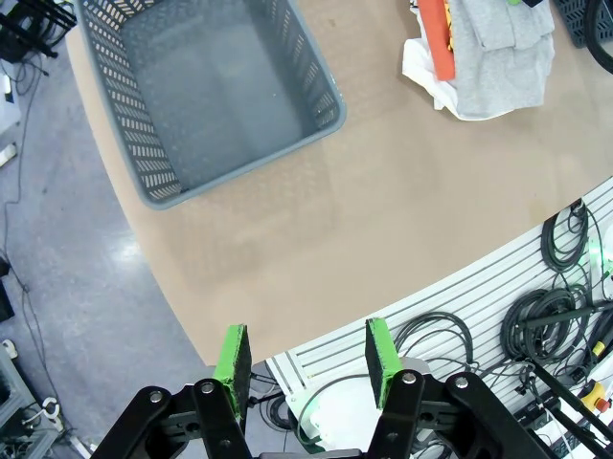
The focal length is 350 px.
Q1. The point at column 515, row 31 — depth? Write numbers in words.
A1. Three hundred thirty-six millimetres.

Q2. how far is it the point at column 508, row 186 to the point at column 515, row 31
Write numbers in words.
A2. Two hundred forty-four millimetres.

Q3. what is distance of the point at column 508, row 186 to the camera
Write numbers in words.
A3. Four hundred eighty-three millimetres.

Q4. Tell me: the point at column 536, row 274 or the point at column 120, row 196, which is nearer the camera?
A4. The point at column 120, row 196.

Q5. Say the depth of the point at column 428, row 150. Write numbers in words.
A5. Four hundred sixty-three millimetres.

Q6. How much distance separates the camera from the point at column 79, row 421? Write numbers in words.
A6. One thousand four hundred twenty-nine millimetres.

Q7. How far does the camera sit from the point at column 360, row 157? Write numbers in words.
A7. Four hundred fifty-six millimetres.

